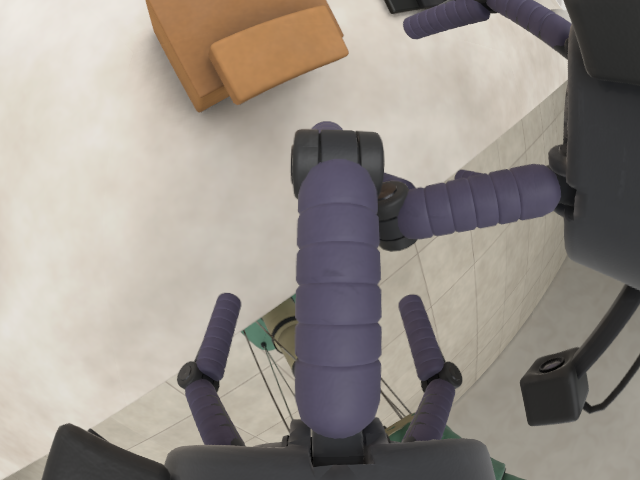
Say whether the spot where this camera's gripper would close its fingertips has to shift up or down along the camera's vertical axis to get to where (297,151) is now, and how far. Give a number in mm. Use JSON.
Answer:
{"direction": "up", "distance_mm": 25}

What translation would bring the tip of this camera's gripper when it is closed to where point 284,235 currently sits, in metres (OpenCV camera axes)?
(-0.046, -0.015, 0.221)

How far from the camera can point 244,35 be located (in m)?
0.150

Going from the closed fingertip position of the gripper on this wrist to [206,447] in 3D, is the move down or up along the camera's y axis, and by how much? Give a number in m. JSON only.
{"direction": "down", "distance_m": 0.026}

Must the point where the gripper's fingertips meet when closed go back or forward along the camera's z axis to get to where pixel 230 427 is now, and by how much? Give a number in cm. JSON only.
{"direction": "back", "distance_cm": 5.2}

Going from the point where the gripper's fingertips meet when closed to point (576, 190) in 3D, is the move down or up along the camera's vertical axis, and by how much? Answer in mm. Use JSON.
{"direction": "up", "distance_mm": 22}

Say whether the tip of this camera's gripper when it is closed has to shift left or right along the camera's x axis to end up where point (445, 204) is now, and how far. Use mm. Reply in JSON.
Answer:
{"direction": "right", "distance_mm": 29}

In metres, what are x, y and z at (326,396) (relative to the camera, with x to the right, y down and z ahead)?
(0.001, 0.022, 0.034)

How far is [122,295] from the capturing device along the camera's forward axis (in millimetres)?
278

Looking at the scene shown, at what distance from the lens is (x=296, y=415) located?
1876 mm

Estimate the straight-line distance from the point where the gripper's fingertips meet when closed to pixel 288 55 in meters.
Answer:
0.150

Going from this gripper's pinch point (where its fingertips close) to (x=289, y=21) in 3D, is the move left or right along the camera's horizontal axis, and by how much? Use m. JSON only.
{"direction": "left", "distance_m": 0.023}

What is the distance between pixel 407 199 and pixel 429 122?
1.335ft

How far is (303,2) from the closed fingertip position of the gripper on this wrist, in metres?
0.219

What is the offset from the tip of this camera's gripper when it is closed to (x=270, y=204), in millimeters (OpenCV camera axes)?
(-61, -53, 200)

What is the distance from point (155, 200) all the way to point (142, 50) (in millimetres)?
173

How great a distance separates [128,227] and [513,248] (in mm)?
3372

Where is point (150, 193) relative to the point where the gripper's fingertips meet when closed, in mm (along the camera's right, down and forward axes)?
(-188, -61, 133)

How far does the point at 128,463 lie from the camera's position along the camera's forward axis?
2.6 cm

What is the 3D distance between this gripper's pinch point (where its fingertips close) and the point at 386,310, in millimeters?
1882
